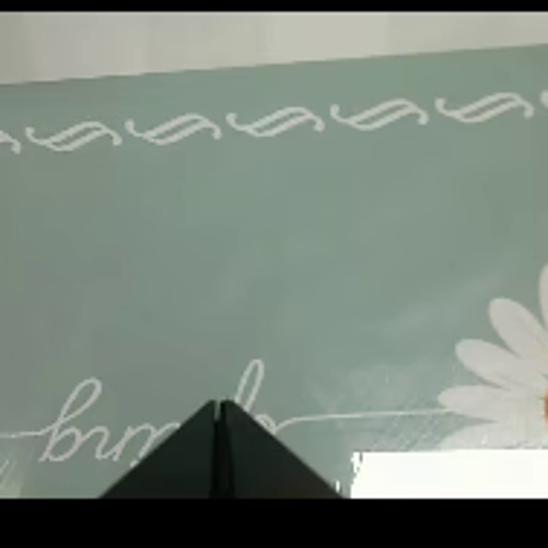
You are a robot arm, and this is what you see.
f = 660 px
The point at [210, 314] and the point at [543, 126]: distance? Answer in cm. The real-world distance between the point at [210, 314] and the point at [543, 126] is approximately 13.4 centimetres.
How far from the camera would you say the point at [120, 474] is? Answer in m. In this image, the depth of the point at [120, 474] is roughly 0.272 metres.
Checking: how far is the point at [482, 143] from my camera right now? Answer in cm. Relative to the camera, the point at [482, 143] sits at a depth of 24.0 centimetres.
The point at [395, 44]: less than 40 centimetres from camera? Yes
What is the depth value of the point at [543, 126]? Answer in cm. The camera is separated from the point at [543, 126] by 23.9 centimetres.
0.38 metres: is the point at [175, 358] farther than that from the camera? No
